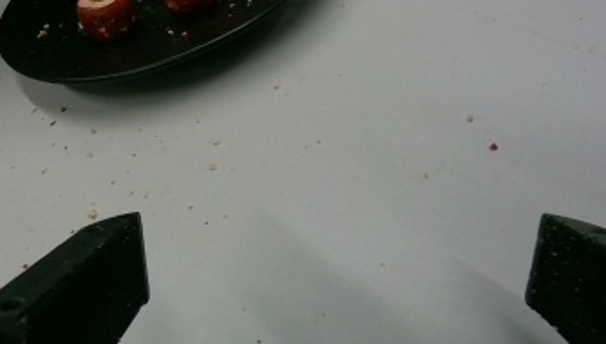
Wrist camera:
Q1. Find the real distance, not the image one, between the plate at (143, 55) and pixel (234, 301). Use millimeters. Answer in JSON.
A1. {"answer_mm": 133}

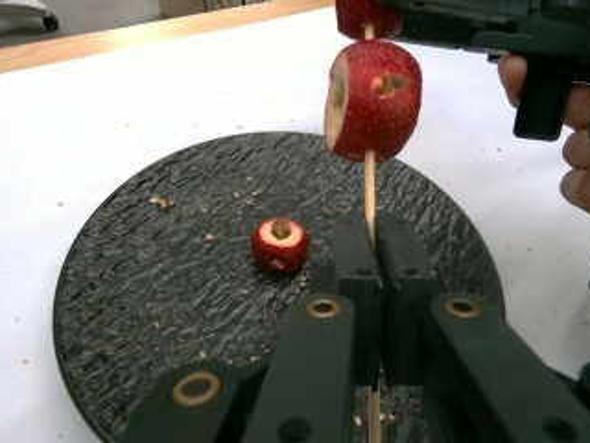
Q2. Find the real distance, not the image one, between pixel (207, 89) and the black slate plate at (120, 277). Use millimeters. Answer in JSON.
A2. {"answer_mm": 207}

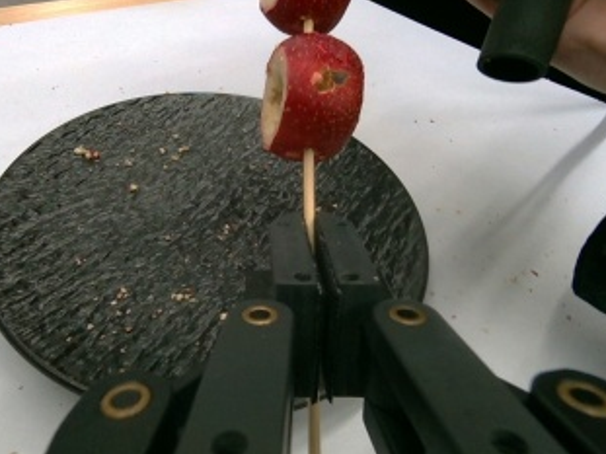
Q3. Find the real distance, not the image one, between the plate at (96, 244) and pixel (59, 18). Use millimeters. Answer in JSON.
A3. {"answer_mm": 300}

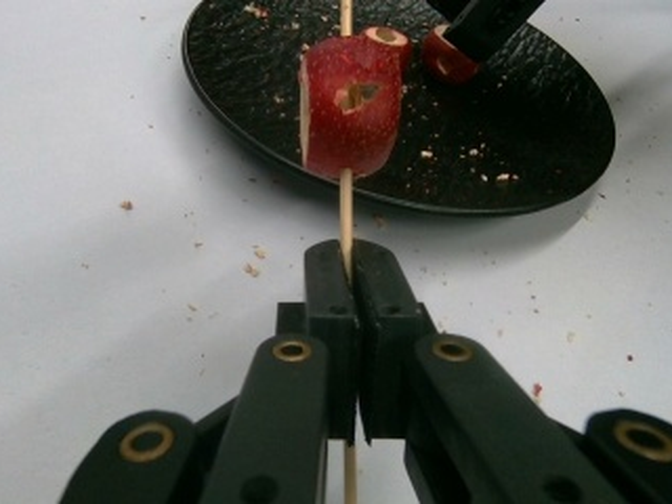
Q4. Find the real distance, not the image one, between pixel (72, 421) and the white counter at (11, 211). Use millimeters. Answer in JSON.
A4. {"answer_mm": 83}

